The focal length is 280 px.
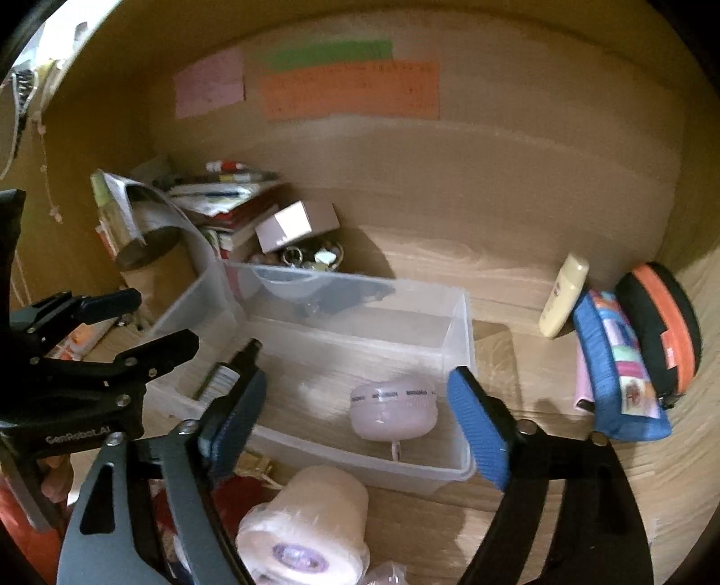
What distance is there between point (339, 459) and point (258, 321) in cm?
22.2

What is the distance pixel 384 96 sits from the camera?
0.229 m

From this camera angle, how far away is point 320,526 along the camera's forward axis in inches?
3.61

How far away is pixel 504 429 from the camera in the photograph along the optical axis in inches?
2.76

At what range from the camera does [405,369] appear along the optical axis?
0.258 meters

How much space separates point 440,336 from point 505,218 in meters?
0.149

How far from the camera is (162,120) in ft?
1.009

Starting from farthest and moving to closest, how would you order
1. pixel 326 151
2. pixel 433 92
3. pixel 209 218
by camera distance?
pixel 326 151 → pixel 209 218 → pixel 433 92

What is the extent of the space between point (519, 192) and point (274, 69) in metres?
0.312

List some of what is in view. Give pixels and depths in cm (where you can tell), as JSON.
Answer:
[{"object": "wrapped paper roll", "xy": [306, 527], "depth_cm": 9.0}, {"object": "dark green dropper bottle", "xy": [225, 374]}, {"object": "round pale pink gadget", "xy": [394, 407], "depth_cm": 16.1}, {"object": "clear plastic bin", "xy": [464, 324]}]

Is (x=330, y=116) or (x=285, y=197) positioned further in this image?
(x=285, y=197)

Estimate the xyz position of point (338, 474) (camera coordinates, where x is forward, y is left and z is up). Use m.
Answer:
(0.144, 0.010, -0.105)

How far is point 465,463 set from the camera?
121mm

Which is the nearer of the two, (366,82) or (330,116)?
(366,82)

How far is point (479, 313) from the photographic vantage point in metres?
0.313

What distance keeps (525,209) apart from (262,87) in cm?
33.9

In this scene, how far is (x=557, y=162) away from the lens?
204mm

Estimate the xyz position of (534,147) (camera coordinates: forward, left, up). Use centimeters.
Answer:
(20.7, -18.1, 15.4)
